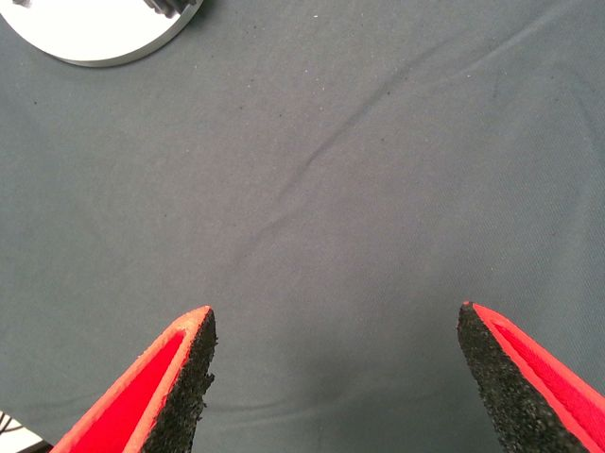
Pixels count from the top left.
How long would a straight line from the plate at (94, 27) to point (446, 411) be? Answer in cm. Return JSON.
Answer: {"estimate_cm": 26.5}
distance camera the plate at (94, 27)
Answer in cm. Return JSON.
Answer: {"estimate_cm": 19.1}
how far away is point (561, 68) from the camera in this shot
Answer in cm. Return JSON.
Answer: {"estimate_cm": 16.7}
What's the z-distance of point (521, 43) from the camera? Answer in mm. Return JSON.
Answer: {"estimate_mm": 170}
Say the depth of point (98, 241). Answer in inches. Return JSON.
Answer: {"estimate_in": 7.6}
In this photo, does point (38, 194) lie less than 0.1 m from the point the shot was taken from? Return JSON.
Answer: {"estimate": false}
